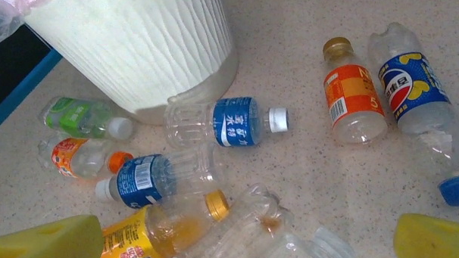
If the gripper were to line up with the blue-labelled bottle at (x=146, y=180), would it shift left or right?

Left.

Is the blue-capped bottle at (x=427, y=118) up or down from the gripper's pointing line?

Down.

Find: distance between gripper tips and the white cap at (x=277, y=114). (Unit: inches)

Around 10.8 in.

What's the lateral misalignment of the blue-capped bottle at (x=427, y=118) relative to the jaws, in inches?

Right: 7.3 in.

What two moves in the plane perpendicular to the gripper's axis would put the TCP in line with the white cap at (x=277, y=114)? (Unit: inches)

Right: 1.6 in / down: 3.2 in.

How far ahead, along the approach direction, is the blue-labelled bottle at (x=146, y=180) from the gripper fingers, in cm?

Around 20.1 cm.

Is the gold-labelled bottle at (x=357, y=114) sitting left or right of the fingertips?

Right.

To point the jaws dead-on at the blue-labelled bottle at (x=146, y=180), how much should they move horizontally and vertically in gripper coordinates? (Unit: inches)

Left: 4.4 in / down: 5.4 in.

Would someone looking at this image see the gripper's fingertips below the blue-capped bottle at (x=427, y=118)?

Yes.

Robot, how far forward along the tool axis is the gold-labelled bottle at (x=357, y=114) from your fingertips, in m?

Around 0.218 m.

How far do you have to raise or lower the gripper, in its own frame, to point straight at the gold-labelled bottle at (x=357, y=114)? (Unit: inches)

Down: 2.5 in.

